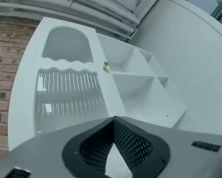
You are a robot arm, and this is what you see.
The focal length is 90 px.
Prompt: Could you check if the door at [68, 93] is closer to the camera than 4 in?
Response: No

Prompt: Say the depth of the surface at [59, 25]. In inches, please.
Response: Roughly 13.0 in

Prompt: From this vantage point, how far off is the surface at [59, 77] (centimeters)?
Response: Roughly 24.3 cm

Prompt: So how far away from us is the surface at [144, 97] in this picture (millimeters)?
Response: Roughly 667 mm

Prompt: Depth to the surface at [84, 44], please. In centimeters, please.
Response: Roughly 36.1 cm

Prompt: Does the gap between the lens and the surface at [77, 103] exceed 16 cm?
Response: Yes

